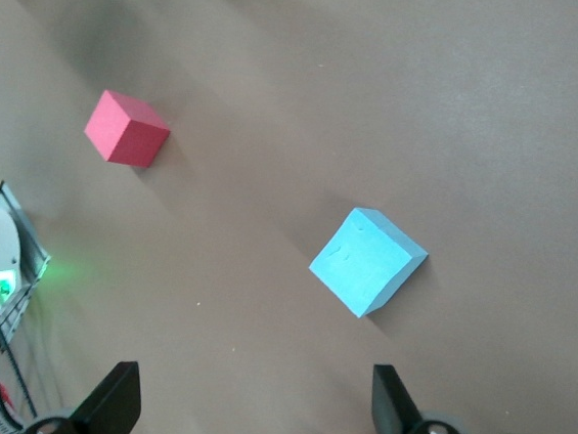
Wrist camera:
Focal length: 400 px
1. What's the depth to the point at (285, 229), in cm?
Around 40.4 cm.
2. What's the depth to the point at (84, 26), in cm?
Around 57.8 cm.
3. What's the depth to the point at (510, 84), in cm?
Around 30.9 cm.
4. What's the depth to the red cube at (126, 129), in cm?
Around 44.3 cm.
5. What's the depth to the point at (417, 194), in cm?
Around 34.1 cm.
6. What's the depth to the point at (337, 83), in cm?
Around 38.1 cm.
